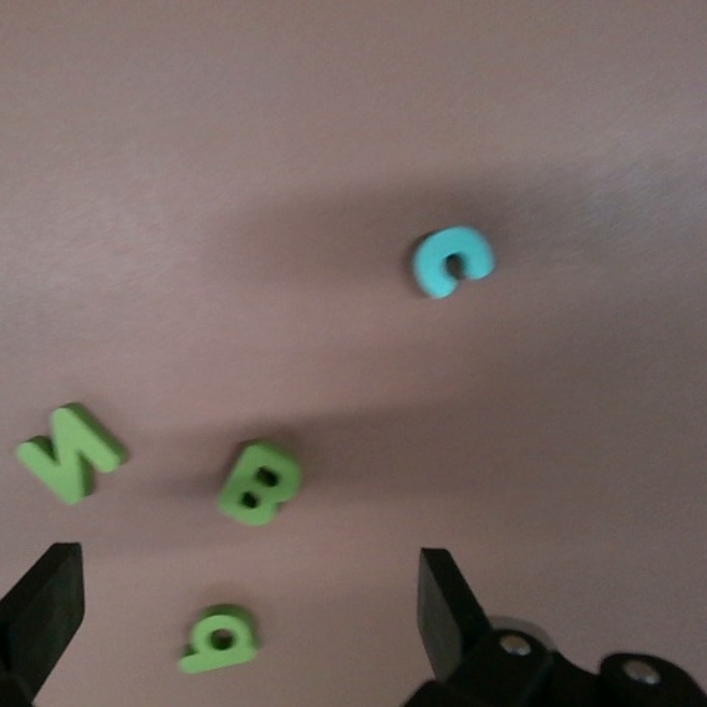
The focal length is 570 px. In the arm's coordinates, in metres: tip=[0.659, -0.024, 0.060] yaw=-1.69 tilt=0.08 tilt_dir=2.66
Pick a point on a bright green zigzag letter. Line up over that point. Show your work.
Bright green zigzag letter: at (62, 460)
Where the gripper would land: (265, 495)
Error right in the picture ≈ -0.078 m
Error up in the picture ≈ 0.015 m
Picture right, in the arm's axes = (cos(yaw), sin(yaw)) = (cos(-1.69), sin(-1.69)) = (-0.119, -0.993)
Picture up, in the arm's axes = (-sin(yaw), cos(yaw)) = (0.993, -0.119)
Move = error right · picture right + error up · picture up = -0.078 · (-0.119, -0.993) + 0.015 · (0.993, -0.119) = (0.024, 0.076) m
Goal = tip + move = (0.659, -0.024) + (0.024, 0.076) = (0.683, 0.052) m
Length of the move = √(0.024² + 0.076²) = 0.080 m
Lined up to begin with (within 0.02 m)? 0.080 ≥ 0.02, so no
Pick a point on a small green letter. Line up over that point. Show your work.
Small green letter: at (221, 634)
Where the gripper would land: (265, 495)
Error right in the picture ≈ -0.020 m
Error up in the picture ≈ -0.066 m
Picture right, in the arm's axes = (cos(yaw), sin(yaw)) = (cos(-1.69), sin(-1.69)) = (-0.119, -0.993)
Picture up, in the arm's axes = (-sin(yaw), cos(yaw)) = (0.993, -0.119)
Move = error right · picture right + error up · picture up = -0.020 · (-0.119, -0.993) + (-0.066) · (0.993, -0.119) = (-0.063, 0.028) m
Goal = tip + move = (0.659, -0.024) + (-0.063, 0.028) = (0.596, 0.004) m
Length of the move = √((-0.063)² + 0.028²) = 0.069 m
Lined up to begin with (within 0.02 m)? 0.069 ≥ 0.02, so no
